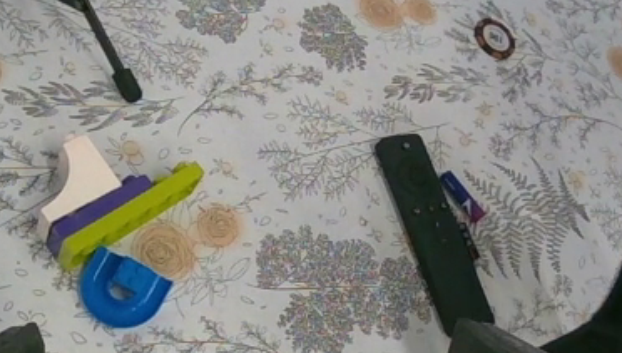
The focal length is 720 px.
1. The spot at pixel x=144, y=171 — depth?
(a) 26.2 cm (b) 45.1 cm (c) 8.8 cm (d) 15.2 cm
(b)
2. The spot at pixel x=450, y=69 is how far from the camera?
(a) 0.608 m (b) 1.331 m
(a)
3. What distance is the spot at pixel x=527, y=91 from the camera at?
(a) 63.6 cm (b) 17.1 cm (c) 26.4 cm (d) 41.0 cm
(a)
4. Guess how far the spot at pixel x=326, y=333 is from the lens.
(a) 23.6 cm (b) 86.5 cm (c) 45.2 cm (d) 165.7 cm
(c)
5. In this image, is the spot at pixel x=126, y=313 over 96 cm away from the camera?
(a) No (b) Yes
(a)
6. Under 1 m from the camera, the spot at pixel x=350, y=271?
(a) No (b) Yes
(b)
